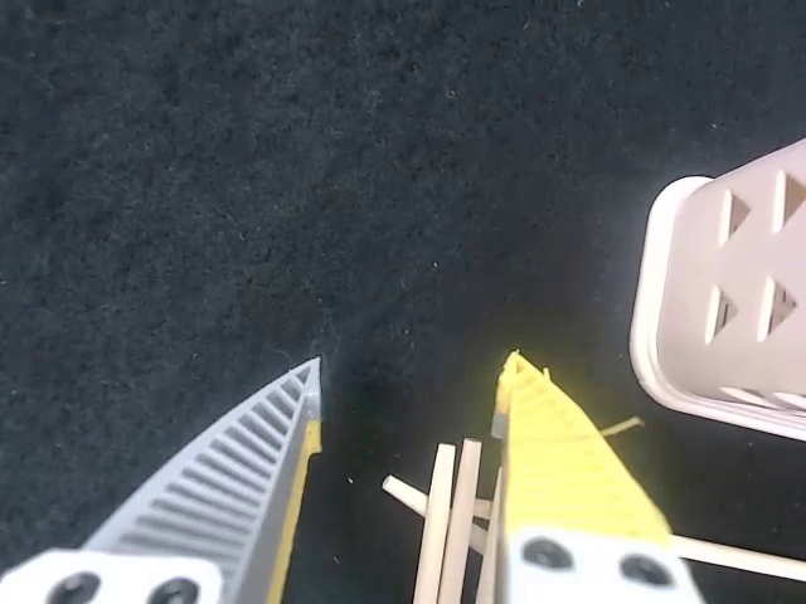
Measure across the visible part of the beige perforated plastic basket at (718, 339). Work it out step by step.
True span ≈ 6.9 cm
Edge pixels: (718, 178), (718, 419)
Span in pixels = 419 - 178 = 241 px
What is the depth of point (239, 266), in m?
0.15
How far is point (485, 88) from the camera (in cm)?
16.8
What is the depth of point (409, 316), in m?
0.15
